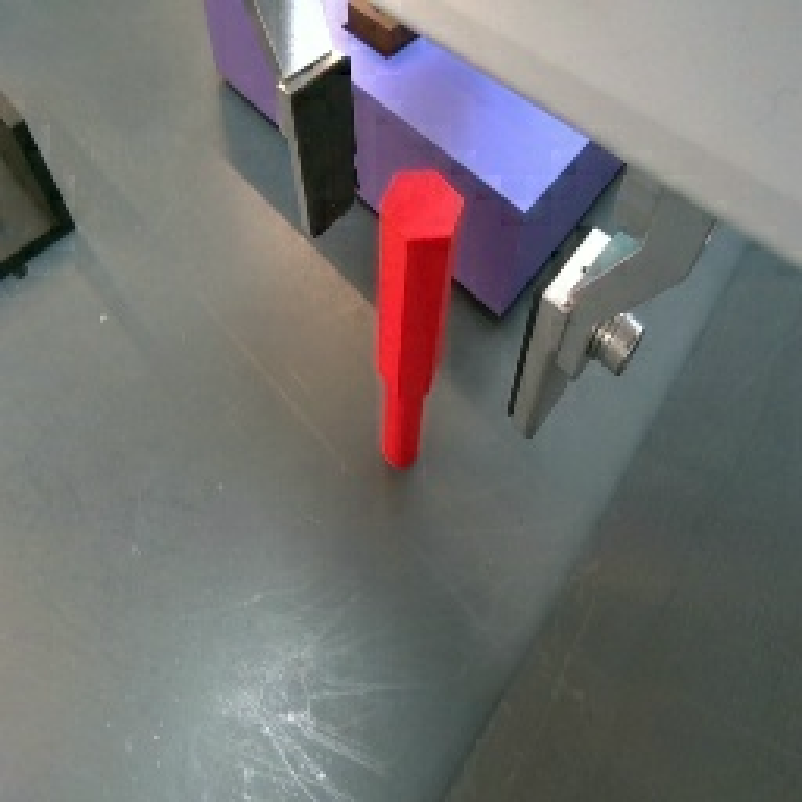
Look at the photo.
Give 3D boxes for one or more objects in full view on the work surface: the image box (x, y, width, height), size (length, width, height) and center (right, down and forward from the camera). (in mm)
1. red hexagonal peg: [379, 172, 85, 295]; [21, 20, 100]; [2, -11, 169] mm

